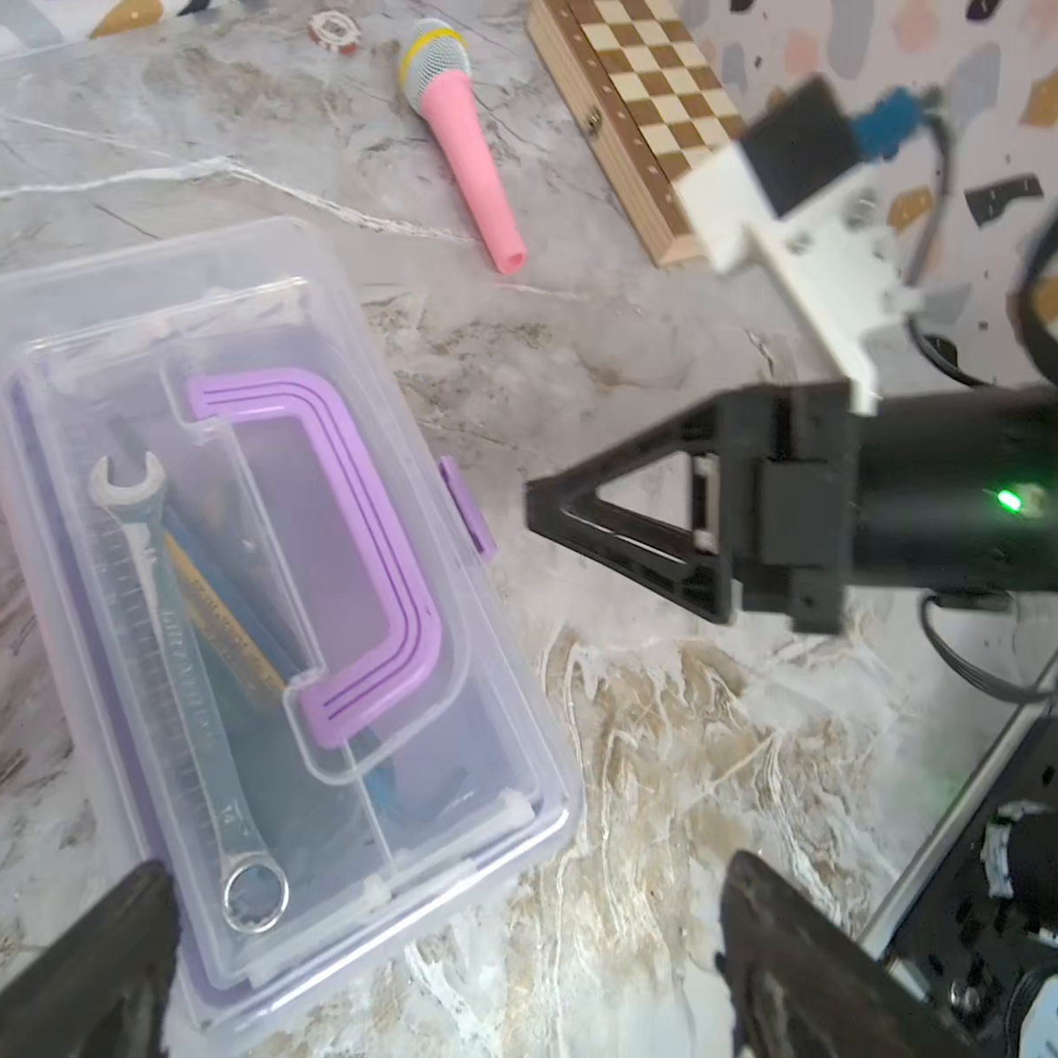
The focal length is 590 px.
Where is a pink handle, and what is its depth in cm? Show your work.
Location: (445, 104)
Edge pixels: (438, 74), (504, 273)
Span in the image = sqrt((504 - 438)**2 + (273 - 74)**2) = 210 px
True span ~ 13.6 cm
Distance = focal length * true span / span in the image = 590 * 13.6 / 210 = 38.2 cm
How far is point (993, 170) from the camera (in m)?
0.45
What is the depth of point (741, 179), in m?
0.18
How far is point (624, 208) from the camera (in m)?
0.46
